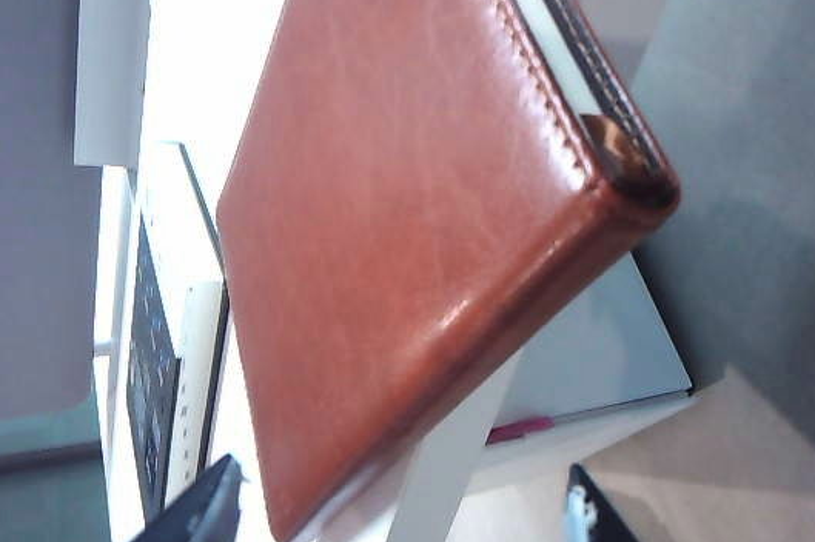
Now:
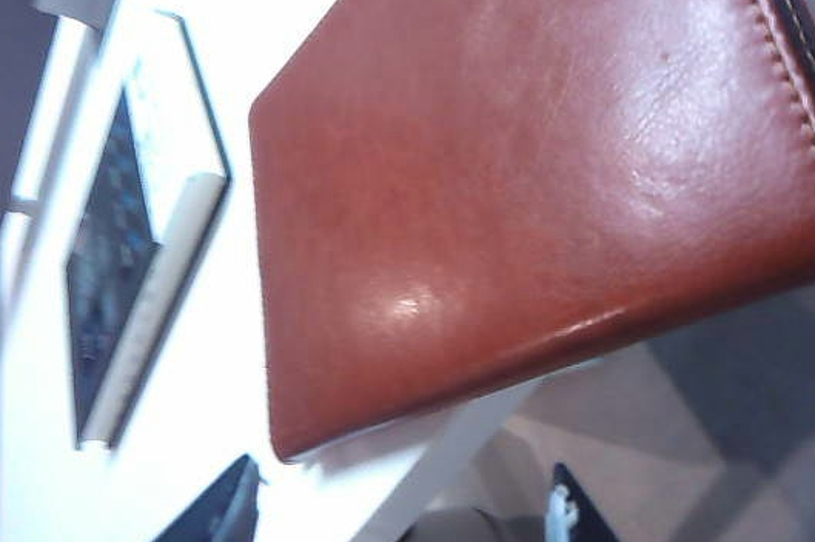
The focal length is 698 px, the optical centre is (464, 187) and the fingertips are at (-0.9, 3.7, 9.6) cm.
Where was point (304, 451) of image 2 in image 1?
[299, 532]
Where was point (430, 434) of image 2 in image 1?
[397, 495]
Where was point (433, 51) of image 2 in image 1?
[315, 123]
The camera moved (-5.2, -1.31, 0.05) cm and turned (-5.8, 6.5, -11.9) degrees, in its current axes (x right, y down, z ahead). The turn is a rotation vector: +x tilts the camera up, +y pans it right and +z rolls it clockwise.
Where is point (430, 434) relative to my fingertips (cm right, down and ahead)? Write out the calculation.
In image 1: (397, 495)
Lens distortion: small
Without the rotation = (397, 495) rotated by (5.8, -6.5, 11.9) degrees = (266, 392)
Parallax in x = 266 - 430 = -164 px
Pixels from centre = 266 - 464 = -198 px
Depth = (focal length × move right - pixels from centre × move ahead) / parallax = (698 × (-5.2) - (-198) × 0.05) / (-164) = (-3629.6 - (-9.9)) / (-164) = -3619.7 / (-164) = 22.1 cm
Right of the camera = (x - centre x) × depth / focal length = (430 - 464) × 22.1 / 698 = -1.1 cm
Down from the camera = (y - centre y) × depth / focal length = (434 - 187) × 22.1 / 698 = 7.8 cm
Offset = (right, down, depth) - fingertips = (-1.1, 7.8, 22.1) - (-0.9, 3.7, 9.6) = (-0.2, 4.1, 12.5) cm
If I closed now, would that point be between the fingertips? no
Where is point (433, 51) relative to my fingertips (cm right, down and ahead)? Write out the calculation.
In image 1: (315, 123)
Lens distortion: small
Without the rotation = (315, 123) rotated by (5.8, -6.5, 11.9) degrees = (252, 9)
Parallax in x = 252 - 433 = -181 px
Pixels from centre = 252 - 464 = -212 px
Depth = (focal length × move right - pixels from centre × move ahead) / parallax = (698 × (-5.2) - (-212) × 0.05) / (-181) = (-3629.6 - (-10.6)) / (-181) = -3619 / (-181) = 20.0 cm
Right of the camera = (x - centre x) × depth / focal length = (433 - 464) × 20.0 / 698 = -0.9 cm
Down from the camera = (y - centre y) × depth / focal length = (51 - 187) × 20.0 / 698 = -3.9 cm
Offset = (right, down, depth) - fingertips = (-0.9, -3.9, 20.0) - (-0.9, 3.7, 9.6) = (0.0, -7.6, 10.4) cm
If I closed now, would that point be between the fingertips? no
